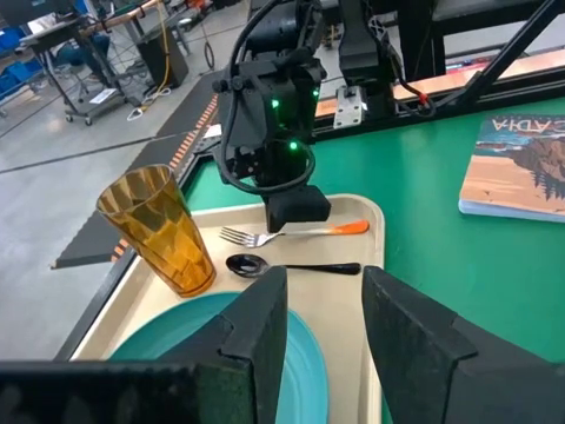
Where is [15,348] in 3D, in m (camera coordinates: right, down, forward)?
(-1.360, 0.694, 1.946)

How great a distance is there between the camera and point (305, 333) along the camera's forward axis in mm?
370

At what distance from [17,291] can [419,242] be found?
8.596ft

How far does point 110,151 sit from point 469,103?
11.862ft

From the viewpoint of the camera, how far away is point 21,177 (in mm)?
3871

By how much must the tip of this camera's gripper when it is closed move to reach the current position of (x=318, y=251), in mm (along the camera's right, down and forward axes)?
(35, 31, 389)

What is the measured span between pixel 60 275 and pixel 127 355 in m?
2.241

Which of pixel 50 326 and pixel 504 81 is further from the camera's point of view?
pixel 50 326

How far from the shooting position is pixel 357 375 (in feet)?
1.172

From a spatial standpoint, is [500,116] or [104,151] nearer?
[500,116]

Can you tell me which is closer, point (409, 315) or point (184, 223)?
point (409, 315)

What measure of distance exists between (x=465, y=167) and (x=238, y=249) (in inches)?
13.60

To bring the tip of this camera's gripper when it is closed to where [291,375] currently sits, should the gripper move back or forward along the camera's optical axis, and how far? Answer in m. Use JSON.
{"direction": "forward", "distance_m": 0.260}

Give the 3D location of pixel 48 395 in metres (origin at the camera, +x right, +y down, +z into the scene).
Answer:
(-0.022, 0.017, 0.036)

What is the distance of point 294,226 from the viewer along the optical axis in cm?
54.7

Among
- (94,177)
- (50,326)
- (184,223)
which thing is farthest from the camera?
(94,177)

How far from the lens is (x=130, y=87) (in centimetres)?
489.2

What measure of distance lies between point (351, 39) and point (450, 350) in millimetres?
588

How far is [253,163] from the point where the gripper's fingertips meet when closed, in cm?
32.6

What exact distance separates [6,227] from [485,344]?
3.737m

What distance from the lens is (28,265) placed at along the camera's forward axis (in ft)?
8.249

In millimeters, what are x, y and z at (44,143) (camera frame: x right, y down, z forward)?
(-2789, -806, 4498)

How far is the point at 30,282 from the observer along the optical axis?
2.367 metres

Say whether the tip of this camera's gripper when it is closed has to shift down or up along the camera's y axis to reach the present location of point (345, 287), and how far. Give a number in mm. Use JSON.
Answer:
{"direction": "down", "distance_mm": 68}

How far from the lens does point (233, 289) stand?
19.46 inches

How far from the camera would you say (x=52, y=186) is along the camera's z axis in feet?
11.279

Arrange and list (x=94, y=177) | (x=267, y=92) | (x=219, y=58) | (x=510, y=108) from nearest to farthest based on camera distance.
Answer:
(x=267, y=92)
(x=510, y=108)
(x=94, y=177)
(x=219, y=58)
